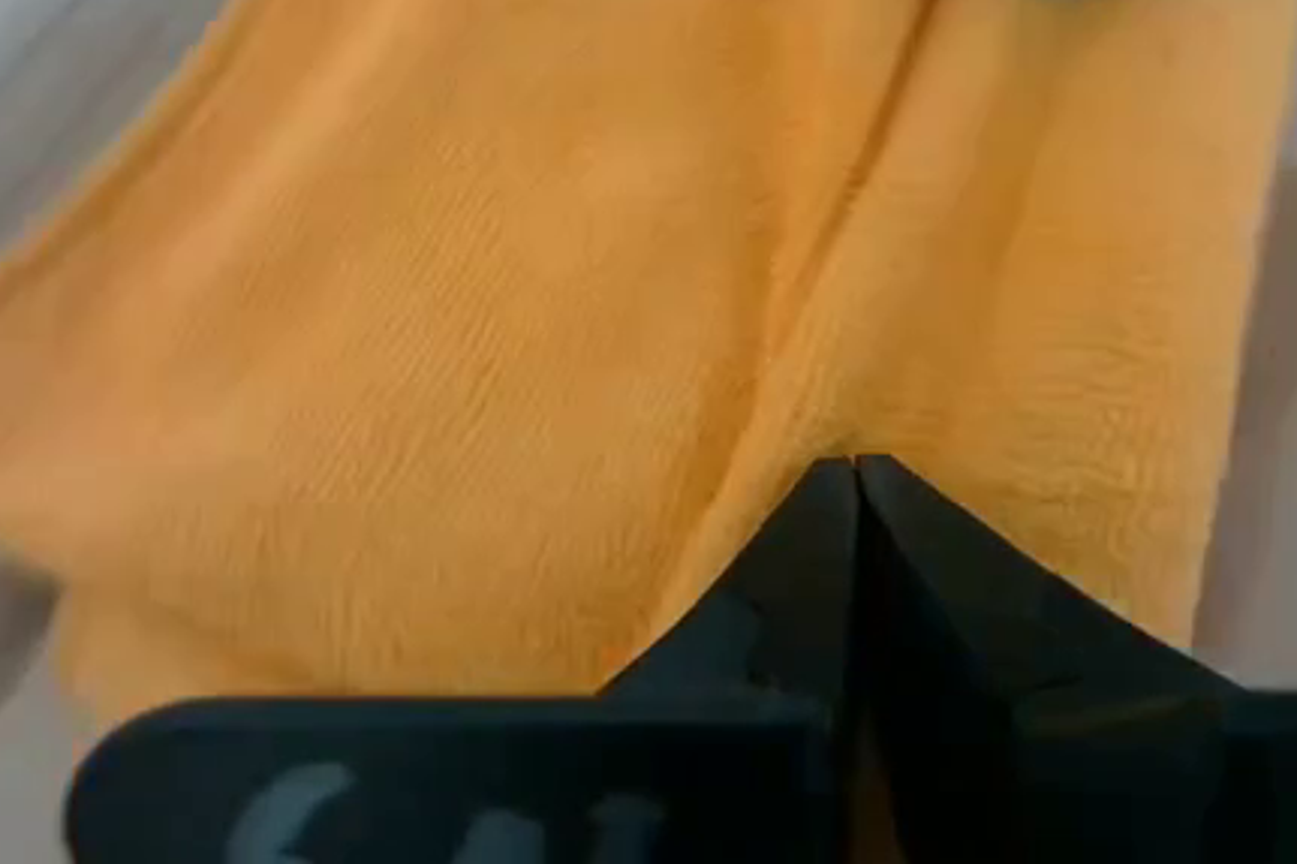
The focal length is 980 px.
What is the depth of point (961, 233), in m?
0.125
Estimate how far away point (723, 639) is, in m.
0.065
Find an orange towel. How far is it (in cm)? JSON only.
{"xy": [636, 191], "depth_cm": 13.3}
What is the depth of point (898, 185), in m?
0.127
